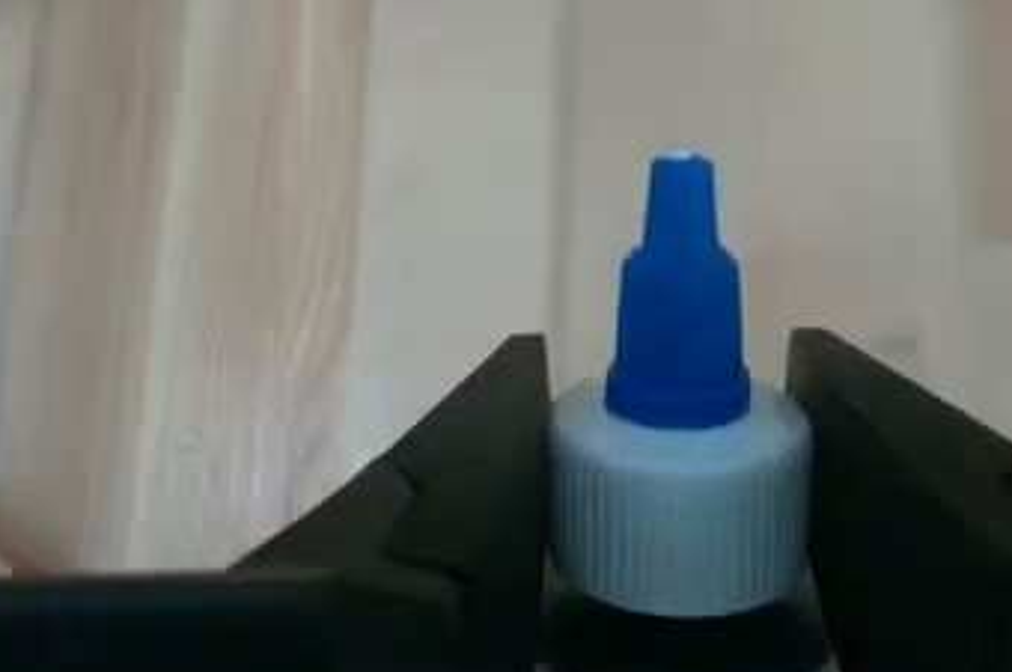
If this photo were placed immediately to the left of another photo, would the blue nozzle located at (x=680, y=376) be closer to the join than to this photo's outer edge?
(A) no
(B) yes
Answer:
(B) yes
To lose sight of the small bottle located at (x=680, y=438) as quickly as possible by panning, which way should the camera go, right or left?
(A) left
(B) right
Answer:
(A) left
